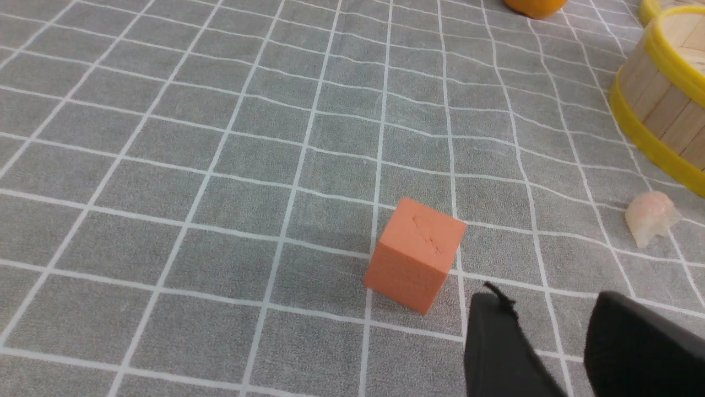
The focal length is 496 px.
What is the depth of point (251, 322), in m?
0.22
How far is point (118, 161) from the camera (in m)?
0.27
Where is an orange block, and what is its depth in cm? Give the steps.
Location: (415, 255)
Endpoints: (393, 300), (434, 209)
Apparent size = √((434 - 393)² + (300 - 209)²) = 100 px
Physical size ≈ 4.8 cm
Depth = focal length · physical size / apparent size = 496 · 4.8 / 100 = 23.8 cm
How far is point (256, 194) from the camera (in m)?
0.27
